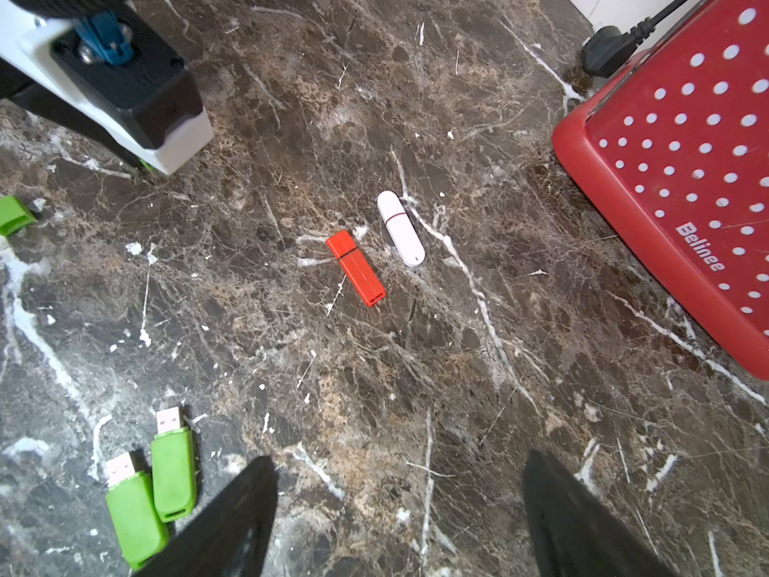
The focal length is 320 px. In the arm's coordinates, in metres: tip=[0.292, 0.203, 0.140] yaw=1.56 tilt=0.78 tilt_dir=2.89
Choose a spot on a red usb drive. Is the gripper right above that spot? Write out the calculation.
Red usb drive: at (341, 243)
Where the gripper would land: (360, 426)
Gap right in the image: about -0.020 m
Gap up in the image: about 0.117 m
Image right, in the arm's axes = (cos(yaw), sin(yaw)) = (cos(1.56), sin(1.56)) = (0.011, 1.000)
Image up, in the arm's axes = (-sin(yaw), cos(yaw)) = (-1.000, 0.011)
Move = gap right * image right + gap up * image up = -0.020 * (0.011, 1.000) + 0.117 * (-1.000, 0.011) = (-0.117, -0.019) m
New position = tip + move = (0.292, 0.203) + (-0.117, -0.019) = (0.175, 0.184) m
Distance to move = sqrt((-0.117)^2 + (-0.019)^2) = 0.119 m
Lined up (within 0.02 m)? 0.119 >= 0.02, so no
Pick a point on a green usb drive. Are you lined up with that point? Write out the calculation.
Green usb drive: at (171, 445)
Where the gripper would land: (360, 426)
Gap right in the image: about -0.108 m
Gap up in the image: about -0.008 m
Image right, in the arm's axes = (cos(yaw), sin(yaw)) = (cos(1.56), sin(1.56)) = (0.011, 1.000)
Image up, in the arm's axes = (-sin(yaw), cos(yaw)) = (-1.000, 0.011)
Move = gap right * image right + gap up * image up = -0.108 * (0.011, 1.000) + (-0.008) * (-1.000, 0.011) = (0.007, -0.108) m
New position = tip + move = (0.292, 0.203) + (0.007, -0.108) = (0.299, 0.095) m
Distance to move = sqrt(0.007^2 + (-0.108)^2) = 0.108 m
Lined up (within 0.02 m)? 0.108 >= 0.02, so no
